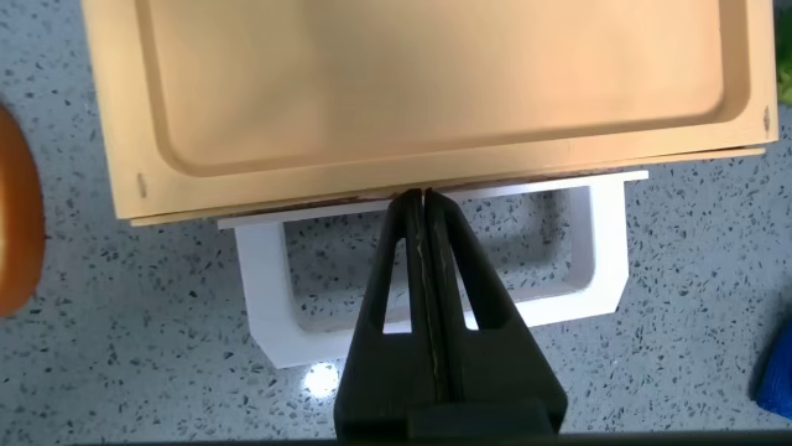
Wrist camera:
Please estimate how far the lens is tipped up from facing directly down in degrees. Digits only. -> 10
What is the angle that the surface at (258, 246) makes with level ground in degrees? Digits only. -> 5
